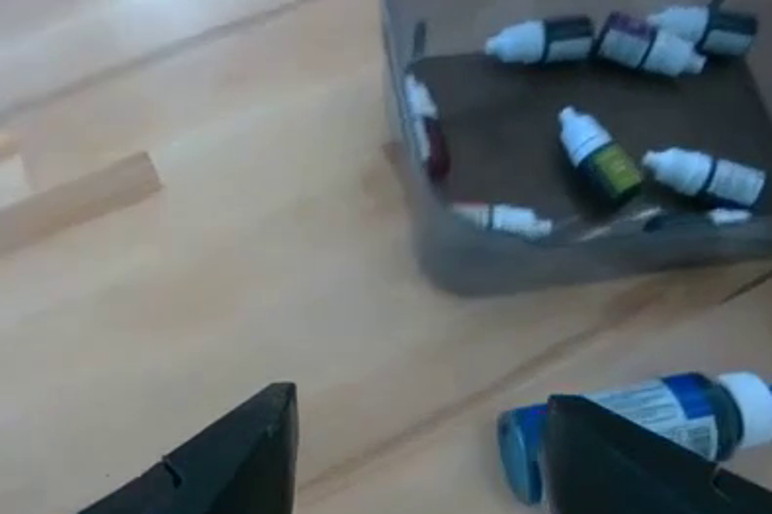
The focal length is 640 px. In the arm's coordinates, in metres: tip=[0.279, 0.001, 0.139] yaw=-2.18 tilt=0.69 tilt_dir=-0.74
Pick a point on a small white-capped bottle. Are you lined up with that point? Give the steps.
Small white-capped bottle: pixel (714, 178)
Where the gripper would land if lowered straight down: (354, 472)
Gap right in the image: about 0.145 m
Gap up in the image: about 0.115 m
Image right, in the arm's axes = (cos(yaw), sin(yaw)) = (cos(-2.18), sin(-2.18)) = (-0.572, -0.820)
Image up, in the arm's axes = (-sin(yaw), cos(yaw)) = (0.820, -0.572)
Move = gap right * image right + gap up * image up = 0.145 * (-0.572, -0.820) + 0.115 * (0.820, -0.572) = (0.011, -0.185) m
New position = tip + move = (0.279, 0.001) + (0.011, -0.185) = (0.290, -0.184) m
Distance to move = sqrt(0.011^2 + (-0.185)^2) = 0.185 m
Lined up (within 0.02 m)? 0.185 >= 0.02, so no
